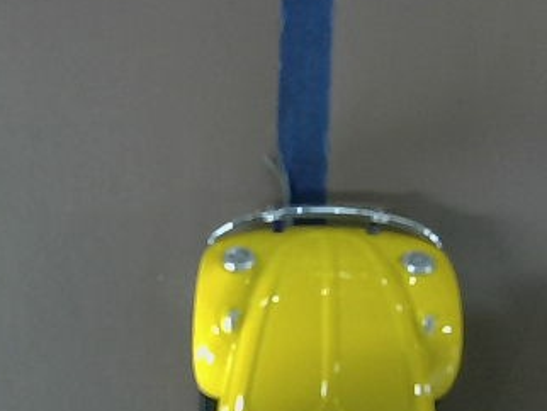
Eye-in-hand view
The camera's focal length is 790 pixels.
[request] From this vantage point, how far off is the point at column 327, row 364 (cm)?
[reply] 12.2 cm
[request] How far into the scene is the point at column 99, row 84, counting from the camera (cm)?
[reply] 15.1 cm
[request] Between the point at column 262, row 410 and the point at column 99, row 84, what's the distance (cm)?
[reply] 7.0 cm
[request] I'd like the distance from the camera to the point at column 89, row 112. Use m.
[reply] 0.151 m
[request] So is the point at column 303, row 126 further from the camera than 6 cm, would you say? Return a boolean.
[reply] true
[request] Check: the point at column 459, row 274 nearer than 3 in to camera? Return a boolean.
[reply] false
